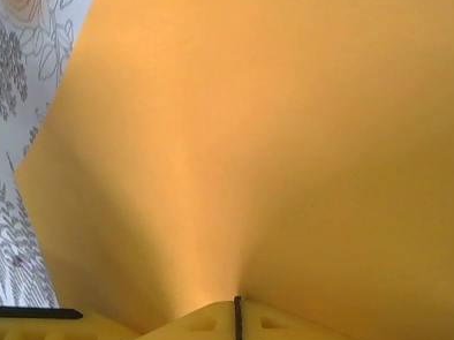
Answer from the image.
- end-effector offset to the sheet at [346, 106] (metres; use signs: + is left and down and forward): -0.015, -0.050, -0.009
